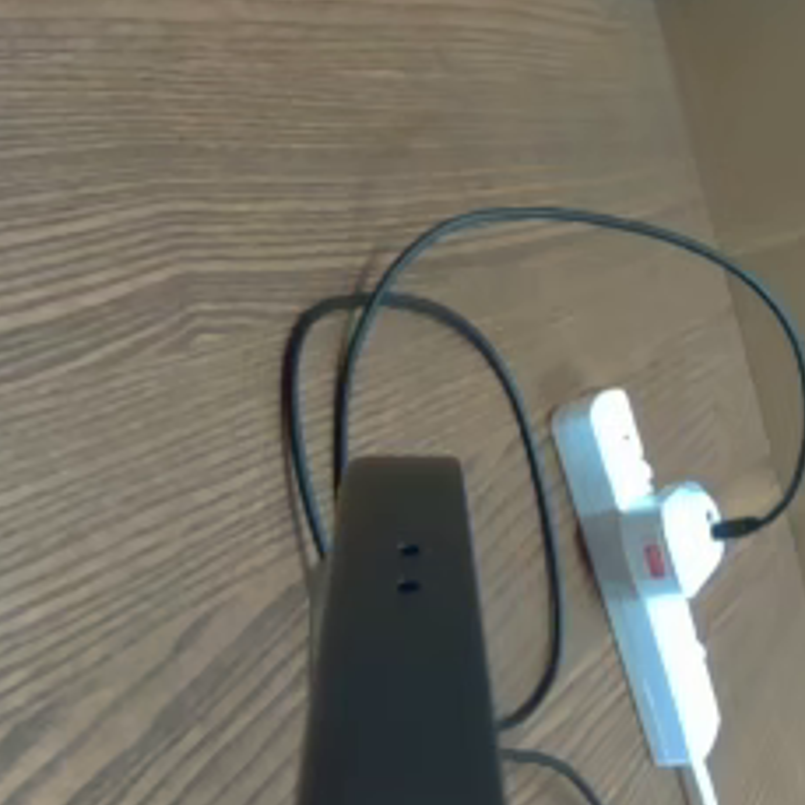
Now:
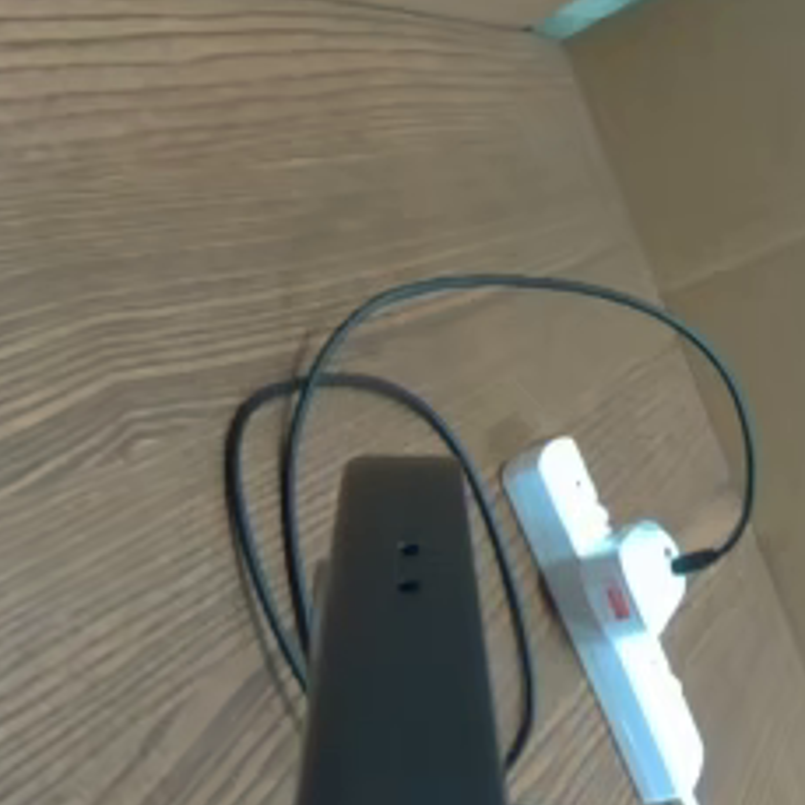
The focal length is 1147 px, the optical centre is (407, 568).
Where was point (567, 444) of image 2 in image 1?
[618, 397]
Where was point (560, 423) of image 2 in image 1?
[613, 376]
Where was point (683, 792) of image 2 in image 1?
[695, 759]
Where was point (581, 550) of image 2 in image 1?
[623, 504]
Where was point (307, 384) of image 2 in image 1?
[371, 301]
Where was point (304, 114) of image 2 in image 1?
[391, 24]
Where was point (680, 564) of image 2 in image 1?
[720, 529]
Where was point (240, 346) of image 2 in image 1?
[308, 253]
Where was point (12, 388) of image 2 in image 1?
[80, 263]
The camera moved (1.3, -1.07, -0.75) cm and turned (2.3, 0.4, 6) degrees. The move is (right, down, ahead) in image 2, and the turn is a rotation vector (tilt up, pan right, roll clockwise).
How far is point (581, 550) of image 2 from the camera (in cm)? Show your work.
Same point in image 1: (623, 504)
Lens distortion: small
With the camera's turn undone = (623, 504) rotated by (-2.3, -0.4, -6) degrees = (609, 528)
Disparity in x = 609 - 581 = 28 px
Pixels from centre = 609 - 407 = 202 px
Depth = (focal length × move right - pixels from centre × move ahead) / disparity = (1147 × 1.3 - 202 × (-0.75)) / 28 = (1491.1 - (-151.5)) / 28 = 1642.6 / 28 = 58.7 cm
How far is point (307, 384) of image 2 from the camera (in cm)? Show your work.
Same point in image 1: (371, 301)
Lens distortion: small
With the camera's turn undone = (371, 301) rotated by (-2.3, -0.4, -6) degrees = (338, 355)
Disparity in x = 338 - 307 = 31 px
Pixels from centre = 338 - 407 = -69 px
Depth = (focal length × move right - pixels from centre × move ahead) / disparity = (1147 × 1.3 - (-69) × (-0.75)) / 31 = (1491.1 - 51.75) / 31 = 1439.35 / 31 = 46.4 cm
